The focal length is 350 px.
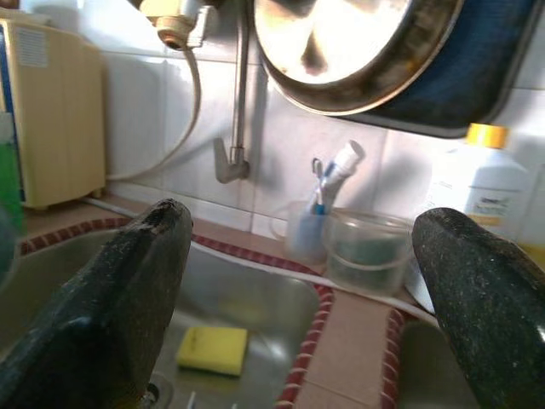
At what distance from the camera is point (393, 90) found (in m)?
0.410

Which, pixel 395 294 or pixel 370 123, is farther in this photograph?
pixel 370 123

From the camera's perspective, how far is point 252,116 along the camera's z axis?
21.67 inches

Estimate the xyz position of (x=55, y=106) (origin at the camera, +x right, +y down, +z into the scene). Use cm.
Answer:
(-34.1, -14.7, 53.6)

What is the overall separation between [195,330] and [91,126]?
1.315 ft

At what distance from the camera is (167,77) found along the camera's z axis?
594mm

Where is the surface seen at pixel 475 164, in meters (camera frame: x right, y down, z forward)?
(0.220, -0.038, 0.367)

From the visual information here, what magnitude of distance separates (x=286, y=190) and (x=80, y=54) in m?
0.409

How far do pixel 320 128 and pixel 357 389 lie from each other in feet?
1.156

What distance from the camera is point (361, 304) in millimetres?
421

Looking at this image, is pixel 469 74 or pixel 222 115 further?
pixel 222 115

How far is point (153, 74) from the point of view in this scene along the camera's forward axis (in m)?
0.604

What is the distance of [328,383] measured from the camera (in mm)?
296

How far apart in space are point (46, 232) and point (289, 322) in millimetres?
388

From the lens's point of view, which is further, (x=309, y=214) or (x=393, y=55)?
(x=309, y=214)

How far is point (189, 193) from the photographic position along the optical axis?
63.1 centimetres

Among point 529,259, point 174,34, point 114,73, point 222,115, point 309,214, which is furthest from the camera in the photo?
point 114,73

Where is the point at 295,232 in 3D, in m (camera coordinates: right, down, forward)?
(0.035, 0.047, 0.499)

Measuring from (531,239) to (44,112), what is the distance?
0.718 m

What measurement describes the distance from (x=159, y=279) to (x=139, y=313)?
0.036 ft

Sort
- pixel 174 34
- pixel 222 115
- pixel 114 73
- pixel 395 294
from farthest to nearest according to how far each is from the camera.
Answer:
pixel 114 73 → pixel 222 115 → pixel 395 294 → pixel 174 34

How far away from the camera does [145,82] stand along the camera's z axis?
2.011 feet

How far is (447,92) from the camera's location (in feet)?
1.318
